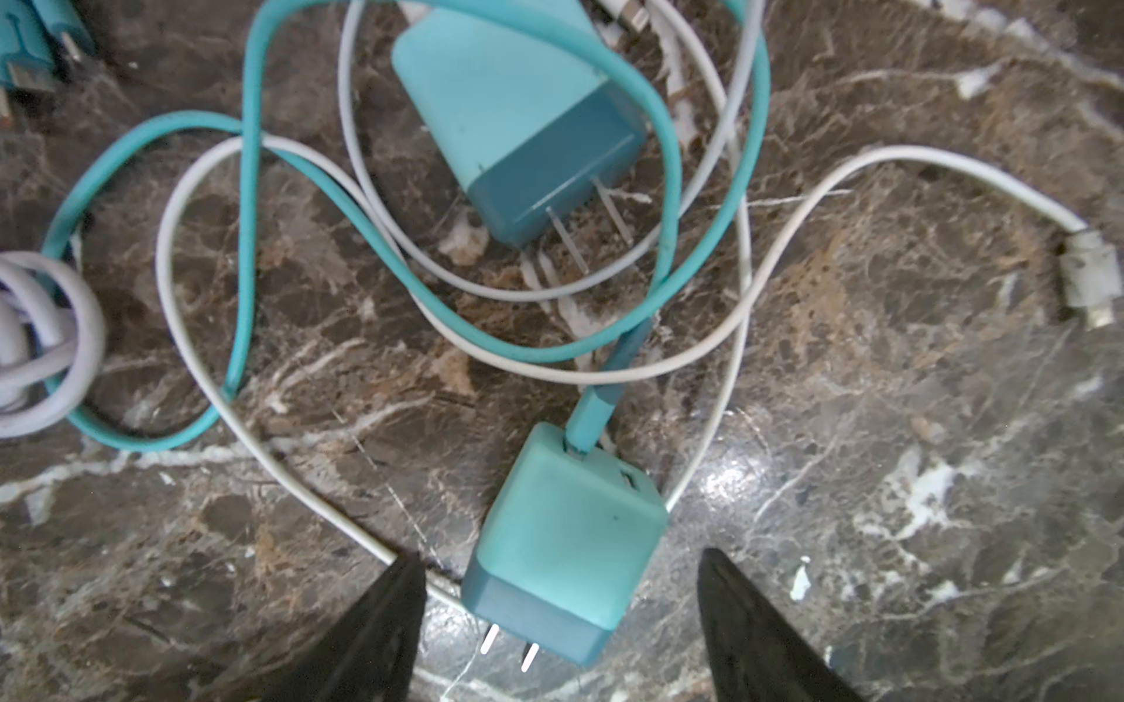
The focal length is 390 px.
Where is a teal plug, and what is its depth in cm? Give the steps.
Position in the image: (575, 525)
Edge pixels: (489, 511), (636, 587)
Span in the image = √((636 − 489)² + (587 − 511)²) = 165 px
True span ≈ 4.1 cm
Distance = focal length × true span ÷ span in the image = 390 × 4.1 ÷ 165 = 9.7 cm
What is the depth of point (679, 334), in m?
0.12
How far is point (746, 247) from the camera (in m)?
0.11
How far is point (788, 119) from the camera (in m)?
0.11
